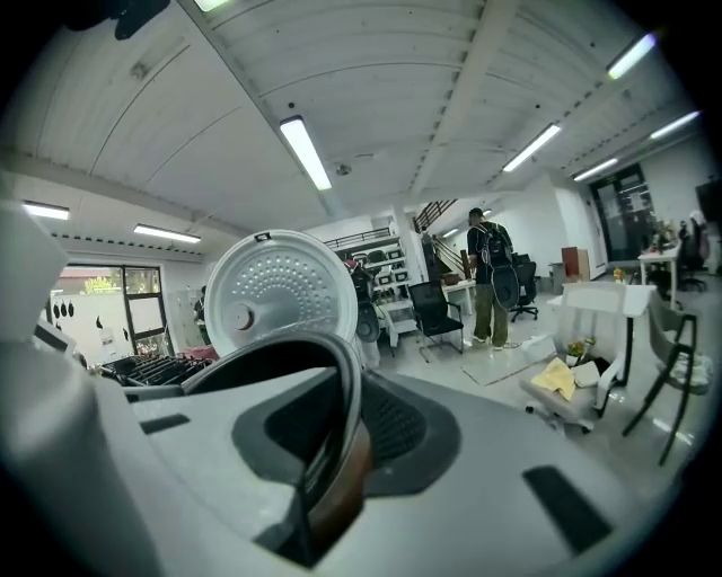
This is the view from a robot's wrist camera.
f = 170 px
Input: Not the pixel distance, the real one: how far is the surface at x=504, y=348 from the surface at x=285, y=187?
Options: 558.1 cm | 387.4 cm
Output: 387.4 cm
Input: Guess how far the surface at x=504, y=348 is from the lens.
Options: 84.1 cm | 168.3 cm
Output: 168.3 cm
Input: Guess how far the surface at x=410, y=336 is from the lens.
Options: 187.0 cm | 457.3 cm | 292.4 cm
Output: 292.4 cm
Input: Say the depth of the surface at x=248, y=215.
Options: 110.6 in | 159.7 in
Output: 110.6 in
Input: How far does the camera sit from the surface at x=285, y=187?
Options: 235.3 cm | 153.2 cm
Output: 235.3 cm
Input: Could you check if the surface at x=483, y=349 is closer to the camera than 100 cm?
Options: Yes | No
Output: No
